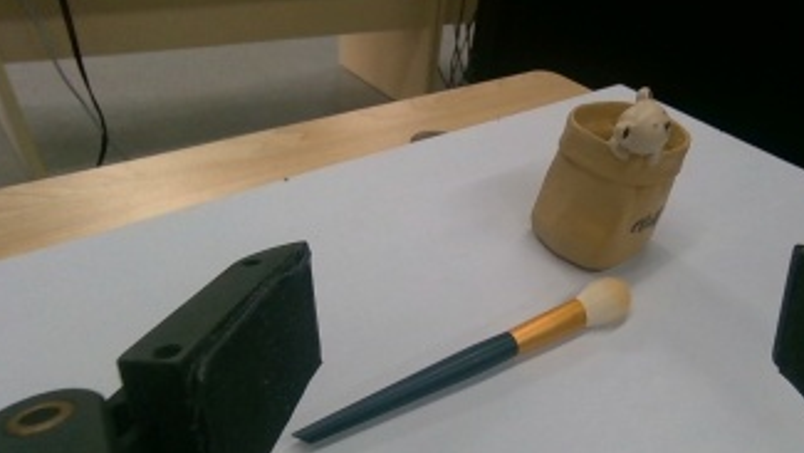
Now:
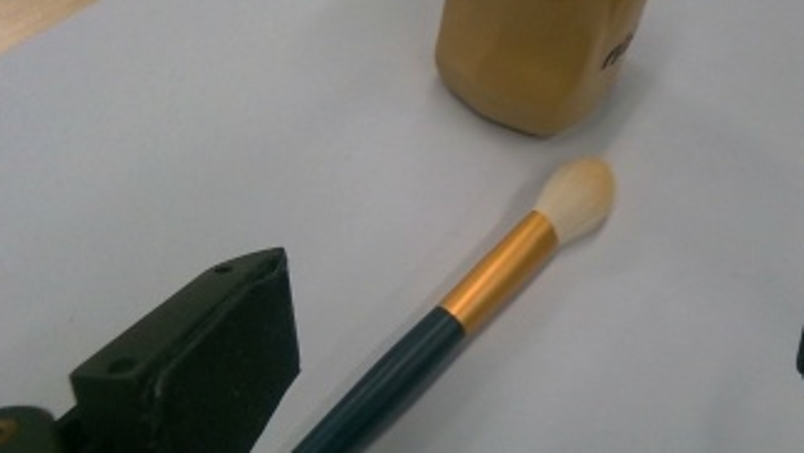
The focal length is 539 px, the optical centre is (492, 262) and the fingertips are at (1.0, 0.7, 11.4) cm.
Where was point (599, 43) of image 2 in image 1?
[628, 214]
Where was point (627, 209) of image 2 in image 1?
[640, 319]
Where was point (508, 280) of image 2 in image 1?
[550, 332]
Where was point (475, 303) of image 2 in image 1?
[528, 336]
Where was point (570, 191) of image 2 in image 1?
[600, 291]
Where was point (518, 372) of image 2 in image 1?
[545, 387]
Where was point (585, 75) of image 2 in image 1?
[618, 231]
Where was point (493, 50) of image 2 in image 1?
[566, 210]
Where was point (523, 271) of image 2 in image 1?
[560, 331]
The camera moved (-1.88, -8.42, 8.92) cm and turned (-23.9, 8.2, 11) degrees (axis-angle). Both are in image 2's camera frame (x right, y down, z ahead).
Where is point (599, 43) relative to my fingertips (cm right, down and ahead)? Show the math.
Match in image 1: (628, 214)
Lens distortion: small
Without the rotation = (628, 214) rotated by (23.9, -8.2, -11) degrees = (525, -53)
Parallax in y = -53 - 43 = -96 px
Pixels from centre = -53 - 262 = -315 px
Depth = (focal length × move down - pixels from centre × move ahead) / parallax = (539 × (-8.42) - (-315) × 8.92) / (-96) = (-4538.38 - (-2809.8)) / (-96) = -1728.58 / (-96) = 18.0 cm
Right of the camera = (x - centre x) × depth / focal length = (599 - 492) × 18.0 / 539 = 3.6 cm
Down from the camera = (y - centre y) × depth / focal length = (43 - 262) × 18.0 / 539 = -7.3 cm
Offset = (right, down, depth) - fingertips = (3.6, -7.3, 18.0) - (1.0, 0.7, 11.4) = (2.6, -8.0, 6.6) cm
If I closed now, would that point be between the fingertips? no
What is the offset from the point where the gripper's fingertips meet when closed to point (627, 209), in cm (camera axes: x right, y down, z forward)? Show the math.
Match in image 1: (640, 319)
Lens distortion: small
Without the rotation = (640, 319) rotated by (23.9, -8.2, -11) degrees = (551, 68)
Parallax in y = 68 - 209 = -141 px
Pixels from centre = 68 - 262 = -194 px
Depth = (focal length × move down - pixels from centre × move ahead) / parallax = (539 × (-8.42) - (-194) × 8.92) / (-141) = (-4538.38 - (-1730.48)) / (-141) = -2807.9 / (-141) = 19.9 cm
Right of the camera = (x - centre x) × depth / focal length = (627 - 492) × 19.9 / 539 = 5.0 cm
Down from the camera = (y - centre y) × depth / focal length = (209 - 262) × 19.9 / 539 = -2.0 cm
Offset = (right, down, depth) - fingertips = (5.0, -2.0, 19.9) - (1.0, 0.7, 11.4) = (4.0, -2.7, 8.5) cm
If I closed now, would that point be between the fingertips? no
